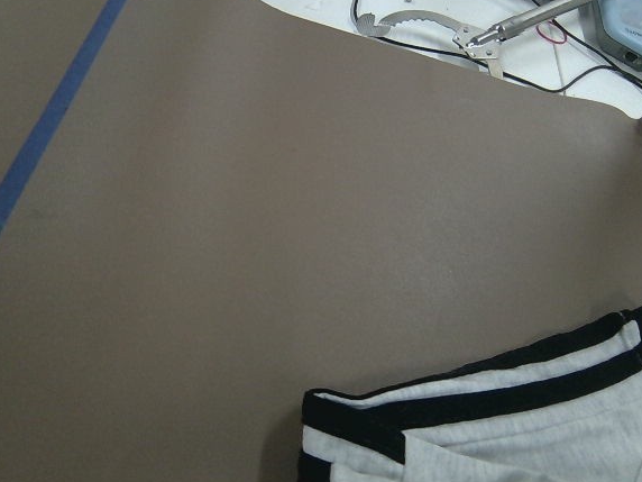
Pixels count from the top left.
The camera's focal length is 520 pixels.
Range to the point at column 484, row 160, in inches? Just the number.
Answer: 12.7
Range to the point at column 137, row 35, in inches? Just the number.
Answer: 11.9
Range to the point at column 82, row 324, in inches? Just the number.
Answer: 8.2
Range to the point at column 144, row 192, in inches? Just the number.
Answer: 9.8
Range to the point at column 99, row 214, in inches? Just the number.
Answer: 9.3
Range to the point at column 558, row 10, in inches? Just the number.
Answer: 23.6
